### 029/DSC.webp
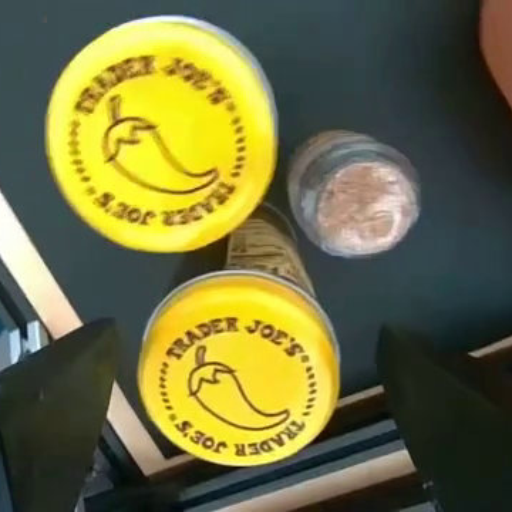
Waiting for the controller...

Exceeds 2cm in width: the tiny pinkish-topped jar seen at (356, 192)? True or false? true
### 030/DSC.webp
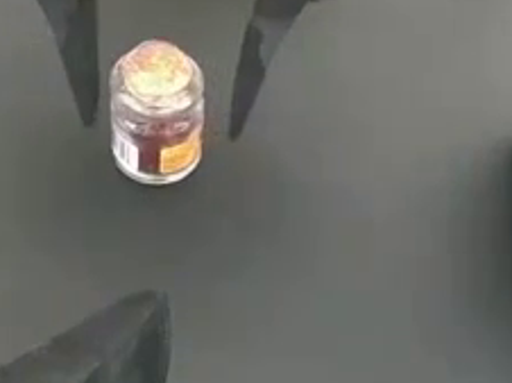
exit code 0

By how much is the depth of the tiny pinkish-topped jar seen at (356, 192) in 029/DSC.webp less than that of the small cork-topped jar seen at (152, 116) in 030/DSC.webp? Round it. 16cm
